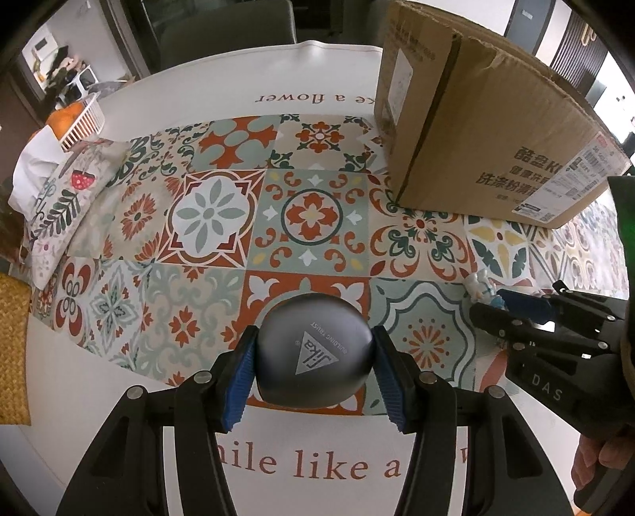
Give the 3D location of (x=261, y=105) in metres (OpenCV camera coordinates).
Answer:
(-0.069, -0.212, 0.258)

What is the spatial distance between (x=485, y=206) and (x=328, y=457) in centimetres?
24.1

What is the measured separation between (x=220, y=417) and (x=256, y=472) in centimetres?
12.9

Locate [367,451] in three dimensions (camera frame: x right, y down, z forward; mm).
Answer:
(38, 132, 139)

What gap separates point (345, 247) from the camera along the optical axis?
0.189 meters

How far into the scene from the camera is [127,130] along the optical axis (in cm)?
27.3

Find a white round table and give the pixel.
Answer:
[131,99]

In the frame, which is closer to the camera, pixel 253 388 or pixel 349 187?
pixel 253 388

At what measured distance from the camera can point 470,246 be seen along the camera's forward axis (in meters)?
0.187

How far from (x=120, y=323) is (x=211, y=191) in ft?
0.513

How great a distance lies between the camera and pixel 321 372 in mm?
97

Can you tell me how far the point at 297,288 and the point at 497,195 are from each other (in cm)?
18.4

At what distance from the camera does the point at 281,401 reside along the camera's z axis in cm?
9.7

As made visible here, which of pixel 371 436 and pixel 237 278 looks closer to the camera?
pixel 371 436

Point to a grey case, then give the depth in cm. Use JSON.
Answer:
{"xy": [313, 353], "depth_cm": 9.9}

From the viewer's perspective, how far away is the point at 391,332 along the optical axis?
0.167 metres

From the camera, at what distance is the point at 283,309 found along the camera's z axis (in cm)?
10.8

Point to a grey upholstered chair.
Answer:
[226,27]

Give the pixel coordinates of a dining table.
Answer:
(86, 403)

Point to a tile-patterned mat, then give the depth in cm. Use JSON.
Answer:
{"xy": [222, 206], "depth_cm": 20.6}

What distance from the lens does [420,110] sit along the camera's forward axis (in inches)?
4.54

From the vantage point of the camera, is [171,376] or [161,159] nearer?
[171,376]
